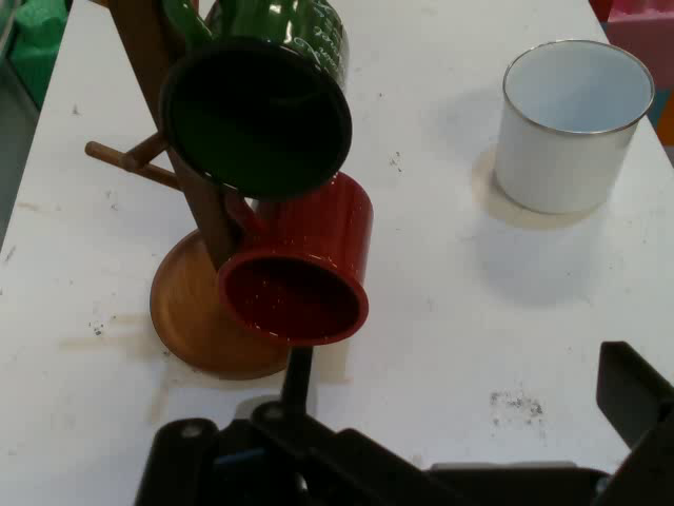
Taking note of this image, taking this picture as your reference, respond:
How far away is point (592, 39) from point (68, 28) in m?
0.59

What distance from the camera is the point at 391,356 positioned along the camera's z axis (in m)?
0.48

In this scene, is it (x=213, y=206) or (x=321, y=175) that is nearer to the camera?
(x=321, y=175)

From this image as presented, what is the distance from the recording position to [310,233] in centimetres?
39.3

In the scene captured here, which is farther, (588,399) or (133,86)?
(133,86)

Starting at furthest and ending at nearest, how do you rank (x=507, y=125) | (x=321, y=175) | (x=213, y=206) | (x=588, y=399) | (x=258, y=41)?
(x=507, y=125) → (x=588, y=399) → (x=213, y=206) → (x=321, y=175) → (x=258, y=41)

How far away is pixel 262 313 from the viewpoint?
44.9 centimetres

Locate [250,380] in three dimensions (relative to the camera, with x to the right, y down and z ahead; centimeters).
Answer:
(-6.5, 9.5, 47.4)

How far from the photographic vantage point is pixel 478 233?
53.4 cm

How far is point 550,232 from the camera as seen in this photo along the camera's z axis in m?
0.53

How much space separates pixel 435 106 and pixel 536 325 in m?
0.25

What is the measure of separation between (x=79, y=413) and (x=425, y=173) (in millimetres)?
347

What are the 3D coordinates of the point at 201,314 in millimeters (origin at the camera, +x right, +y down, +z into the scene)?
(-105, 48, 494)

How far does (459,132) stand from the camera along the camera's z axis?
60.6 cm

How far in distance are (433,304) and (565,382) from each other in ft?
0.36

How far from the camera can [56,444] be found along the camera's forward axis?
45.8 cm

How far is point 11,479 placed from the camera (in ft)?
1.46

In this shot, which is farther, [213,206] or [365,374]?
[365,374]

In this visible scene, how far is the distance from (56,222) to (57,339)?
0.407ft

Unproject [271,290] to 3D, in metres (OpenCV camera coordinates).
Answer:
(-0.048, 0.028, 0.461)

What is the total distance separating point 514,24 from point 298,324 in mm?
442

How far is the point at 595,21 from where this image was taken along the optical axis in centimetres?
68.8

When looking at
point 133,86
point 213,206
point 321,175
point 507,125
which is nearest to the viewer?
point 321,175
